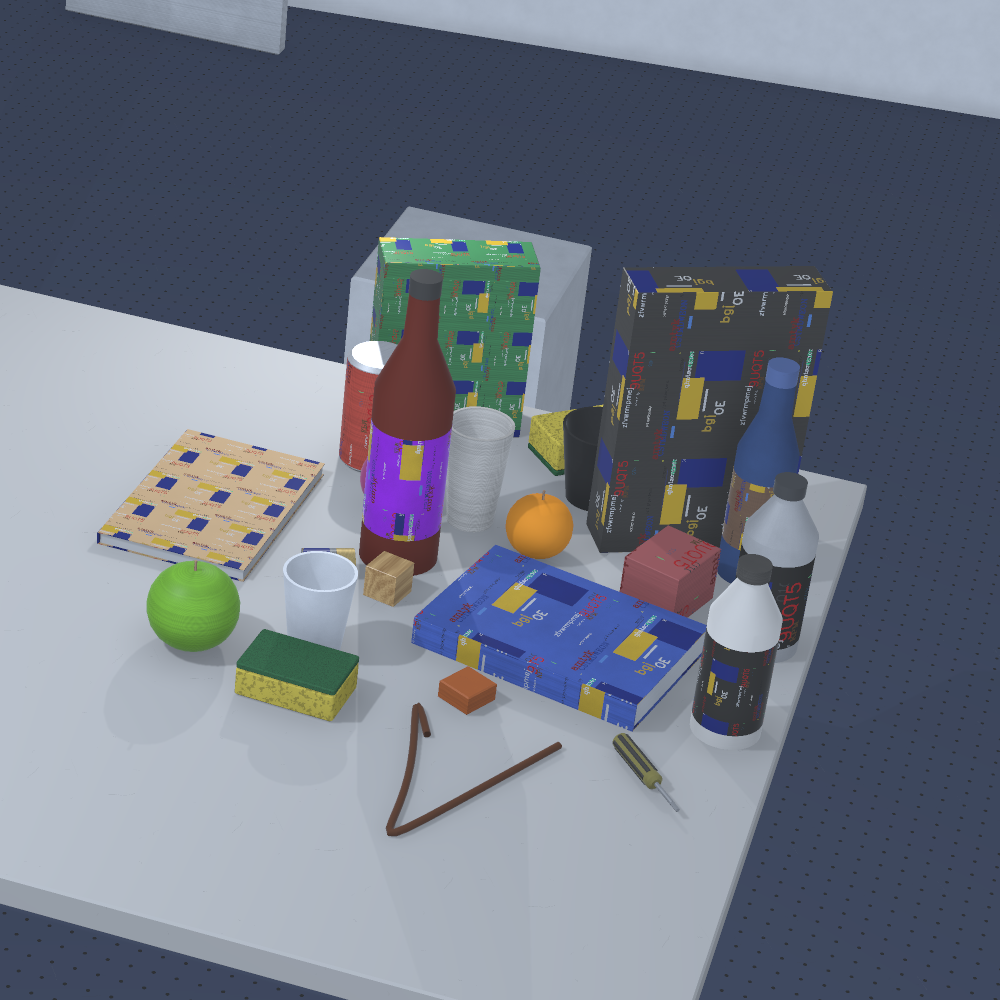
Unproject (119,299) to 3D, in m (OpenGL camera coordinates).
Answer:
(-0.674, 0.355, -4.765)

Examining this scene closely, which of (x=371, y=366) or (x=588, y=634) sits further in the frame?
(x=371, y=366)

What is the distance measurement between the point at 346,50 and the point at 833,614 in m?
2.254

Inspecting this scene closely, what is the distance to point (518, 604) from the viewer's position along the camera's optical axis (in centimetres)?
249.2

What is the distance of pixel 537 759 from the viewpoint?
233.1cm

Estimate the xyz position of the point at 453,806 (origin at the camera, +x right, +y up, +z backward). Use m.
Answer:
(-0.039, -0.258, -2.263)

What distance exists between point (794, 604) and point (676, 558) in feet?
0.417

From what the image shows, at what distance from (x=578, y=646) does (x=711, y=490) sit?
10.62 inches

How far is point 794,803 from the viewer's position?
3707 mm

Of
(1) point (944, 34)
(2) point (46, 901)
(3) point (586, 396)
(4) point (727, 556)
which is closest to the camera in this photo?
(2) point (46, 901)

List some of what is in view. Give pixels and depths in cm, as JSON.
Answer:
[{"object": "bottle", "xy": [410, 437], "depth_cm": 248.6}, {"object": "sponge", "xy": [296, 674], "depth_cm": 234.9}]

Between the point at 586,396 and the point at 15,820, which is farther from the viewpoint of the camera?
the point at 586,396

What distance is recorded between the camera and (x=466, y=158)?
5.445 m

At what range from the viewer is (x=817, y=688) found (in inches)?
155.63

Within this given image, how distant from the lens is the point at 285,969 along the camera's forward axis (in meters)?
2.096

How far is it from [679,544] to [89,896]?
2.338 feet

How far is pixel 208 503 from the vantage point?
2615 mm

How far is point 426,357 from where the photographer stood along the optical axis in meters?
2.464
